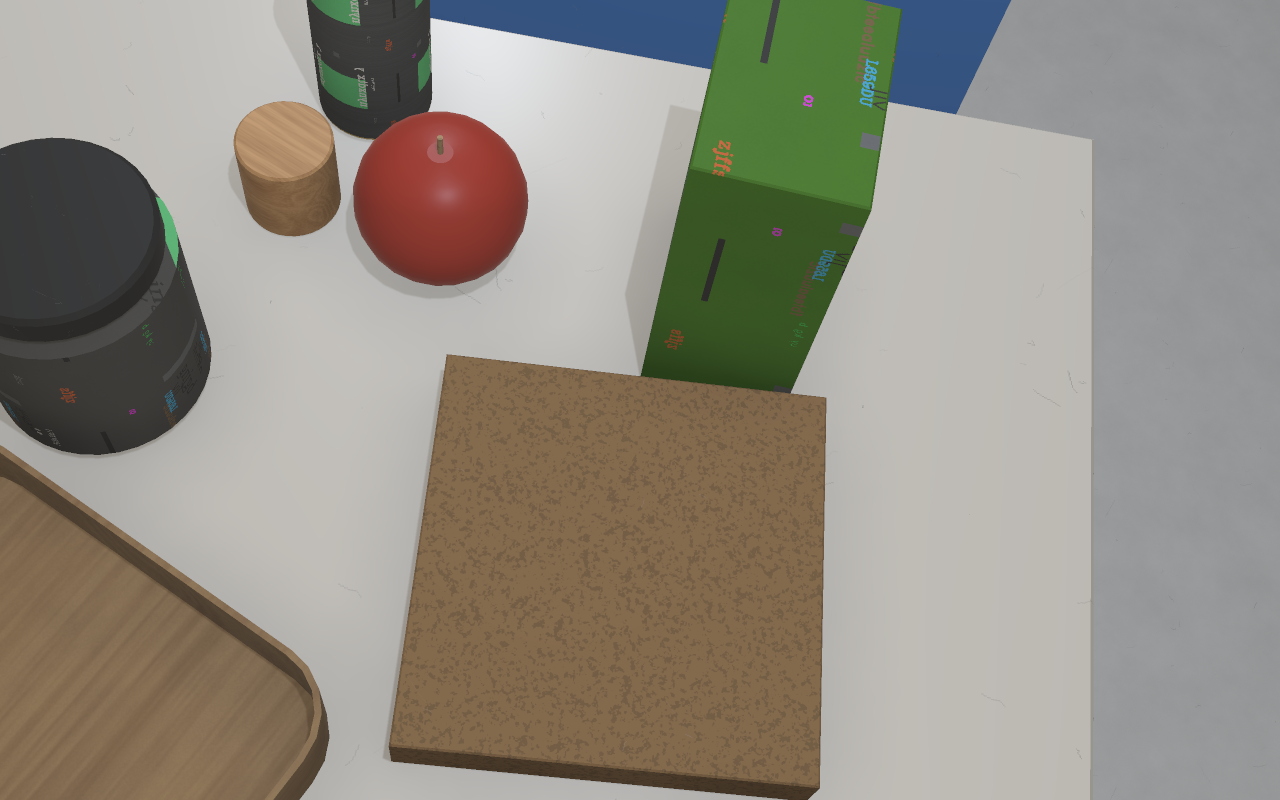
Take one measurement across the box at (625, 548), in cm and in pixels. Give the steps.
Actual size ≈ 16.8 cm
Edge pixels: (602, 781), (642, 376)
Size in pixels = √((642 - 602)² + (781 - 376)²) = 407 px
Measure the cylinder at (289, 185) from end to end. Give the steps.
Actual size ≈ 5.9 cm
Edge pixels: (278, 102), (297, 235)
Size in pixels = √((297 - 278)² + (235 - 102)²) = 134 px
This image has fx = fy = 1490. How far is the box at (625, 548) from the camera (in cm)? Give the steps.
Distance from the camera = focal length · actual size / size in pixels = 1490 · 16.8 / 407 = 61.5 cm
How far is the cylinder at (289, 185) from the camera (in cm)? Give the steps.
Distance from the camera = focal length · actual size / size in pixels = 1490 · 5.9 / 134 = 65.6 cm
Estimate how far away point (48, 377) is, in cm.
55.2
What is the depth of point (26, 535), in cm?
59.9
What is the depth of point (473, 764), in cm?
57.2
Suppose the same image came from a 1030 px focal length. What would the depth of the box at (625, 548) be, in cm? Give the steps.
Distance from the camera = focal length · actual size / size in pixels = 1030 · 16.8 / 407 = 42.5 cm
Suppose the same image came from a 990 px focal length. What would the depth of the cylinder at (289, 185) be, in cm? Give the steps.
Distance from the camera = focal length · actual size / size in pixels = 990 · 5.9 / 134 = 43.6 cm
